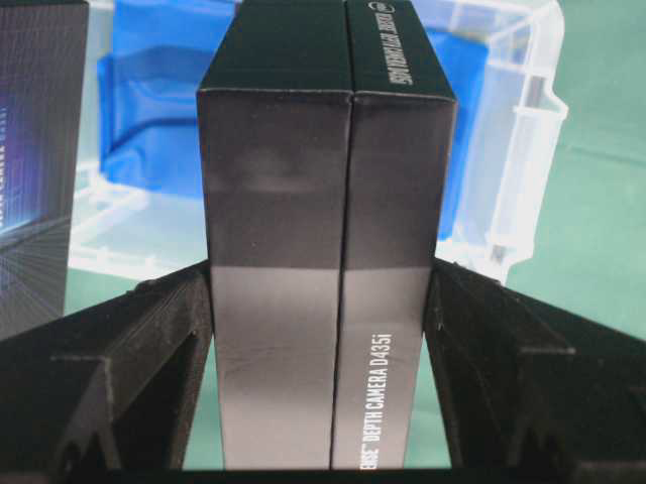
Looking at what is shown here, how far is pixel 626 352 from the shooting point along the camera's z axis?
0.311 feet

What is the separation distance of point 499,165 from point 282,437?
9.51 inches

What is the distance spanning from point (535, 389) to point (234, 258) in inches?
2.93

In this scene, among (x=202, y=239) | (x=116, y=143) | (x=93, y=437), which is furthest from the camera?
(x=116, y=143)

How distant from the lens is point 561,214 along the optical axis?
19.78 inches

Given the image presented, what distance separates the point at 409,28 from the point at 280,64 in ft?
0.140

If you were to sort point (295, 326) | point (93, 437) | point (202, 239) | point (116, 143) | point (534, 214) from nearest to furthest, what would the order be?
point (93, 437), point (295, 326), point (534, 214), point (202, 239), point (116, 143)

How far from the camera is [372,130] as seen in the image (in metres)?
0.129

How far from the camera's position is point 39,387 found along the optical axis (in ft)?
0.281

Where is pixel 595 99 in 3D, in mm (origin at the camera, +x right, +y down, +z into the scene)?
(200, -110, 476)

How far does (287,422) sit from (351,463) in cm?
2.1

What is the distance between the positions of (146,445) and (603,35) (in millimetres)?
456

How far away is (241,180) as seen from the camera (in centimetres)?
13.4

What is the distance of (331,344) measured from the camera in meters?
0.158

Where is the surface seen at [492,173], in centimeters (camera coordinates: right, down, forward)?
(10.2, -4.5, 38.7)

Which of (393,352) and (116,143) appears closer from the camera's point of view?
(393,352)

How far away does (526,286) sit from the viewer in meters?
0.522

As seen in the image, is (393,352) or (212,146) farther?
(393,352)

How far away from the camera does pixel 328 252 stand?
144 millimetres

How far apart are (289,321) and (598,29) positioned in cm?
40.8

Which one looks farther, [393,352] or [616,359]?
[393,352]

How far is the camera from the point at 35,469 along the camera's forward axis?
0.077 meters

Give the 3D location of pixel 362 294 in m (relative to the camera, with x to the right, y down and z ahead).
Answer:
(0.010, 0.010, 0.151)
